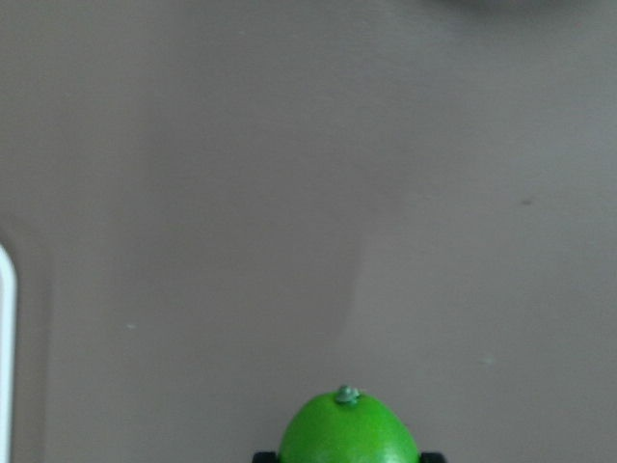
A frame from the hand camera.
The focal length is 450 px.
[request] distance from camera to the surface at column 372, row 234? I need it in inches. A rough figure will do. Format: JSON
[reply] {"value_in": 10}
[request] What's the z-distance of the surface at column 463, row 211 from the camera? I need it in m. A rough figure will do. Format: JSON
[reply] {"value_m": 0.25}
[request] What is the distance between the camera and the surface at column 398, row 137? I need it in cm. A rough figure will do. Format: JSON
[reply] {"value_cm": 25}
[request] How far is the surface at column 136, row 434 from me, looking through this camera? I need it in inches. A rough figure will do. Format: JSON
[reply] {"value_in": 11}
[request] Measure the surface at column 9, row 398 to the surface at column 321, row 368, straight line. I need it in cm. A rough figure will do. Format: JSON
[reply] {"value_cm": 19}
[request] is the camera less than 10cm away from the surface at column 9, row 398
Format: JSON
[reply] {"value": false}
